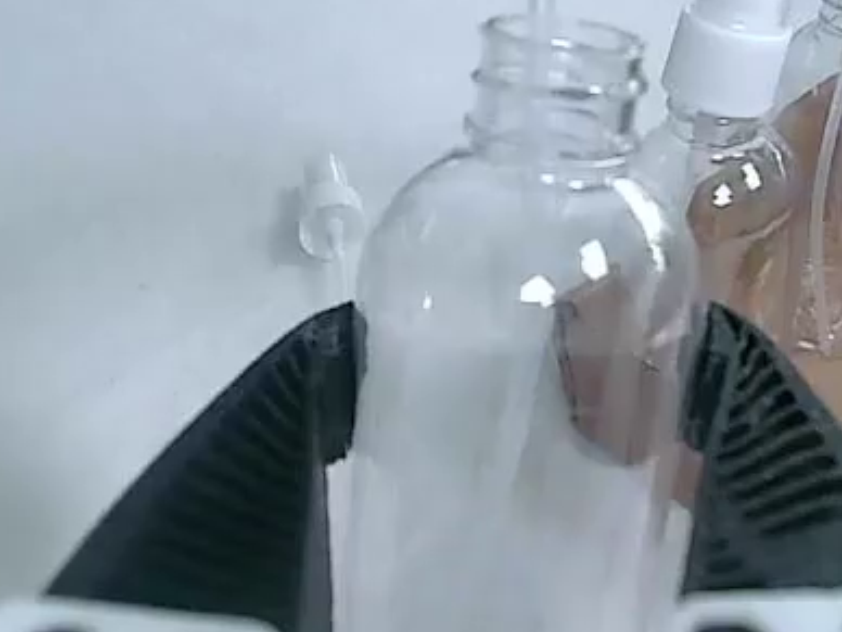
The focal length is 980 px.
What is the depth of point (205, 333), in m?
0.328
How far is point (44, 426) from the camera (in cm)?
30.3
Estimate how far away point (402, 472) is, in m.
0.122
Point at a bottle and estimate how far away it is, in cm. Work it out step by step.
Position in the image: (528, 285)
Edge pixels: (366, 359), (680, 373)
Apparent size = sqrt((680 - 366)**2 + (373 - 359)**2) = 314 px
Physical size ~ 3.9 cm
Depth = focal length * physical size / apparent size = 980 * 3.9 / 314 = 12.2 cm
